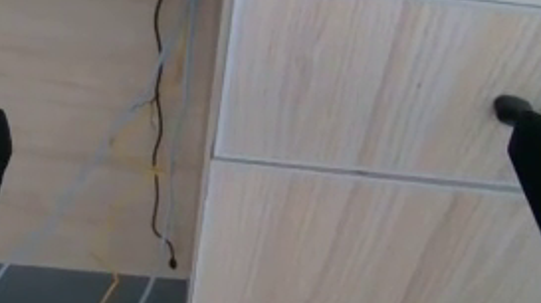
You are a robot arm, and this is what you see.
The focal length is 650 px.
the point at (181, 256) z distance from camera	122.9 cm
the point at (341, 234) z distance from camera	49.1 cm
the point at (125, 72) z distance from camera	96.8 cm
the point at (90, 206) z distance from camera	115.7 cm
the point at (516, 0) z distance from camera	35.9 cm
